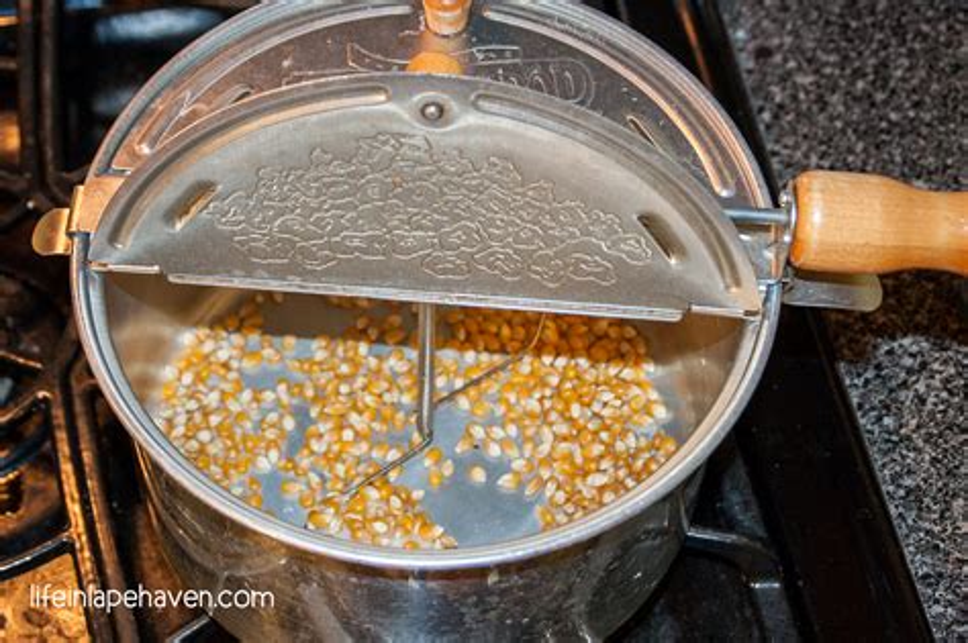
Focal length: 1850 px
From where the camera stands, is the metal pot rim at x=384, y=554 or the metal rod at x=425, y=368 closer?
metal pot rim
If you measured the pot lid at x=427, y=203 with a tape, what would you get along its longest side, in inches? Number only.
8.1
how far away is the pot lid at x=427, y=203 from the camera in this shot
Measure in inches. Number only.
24.6
